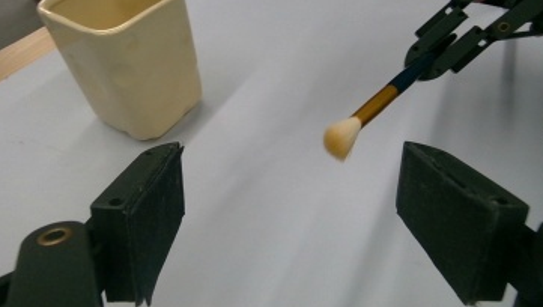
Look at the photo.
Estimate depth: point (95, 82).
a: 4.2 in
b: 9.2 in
b

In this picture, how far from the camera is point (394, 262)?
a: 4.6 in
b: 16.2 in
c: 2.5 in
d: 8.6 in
d

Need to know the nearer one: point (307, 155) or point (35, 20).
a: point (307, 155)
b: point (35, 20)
a

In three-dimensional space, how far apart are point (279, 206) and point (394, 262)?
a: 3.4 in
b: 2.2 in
a

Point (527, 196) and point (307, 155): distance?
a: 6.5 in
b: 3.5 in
a

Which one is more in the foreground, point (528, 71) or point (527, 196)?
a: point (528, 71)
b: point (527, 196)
b

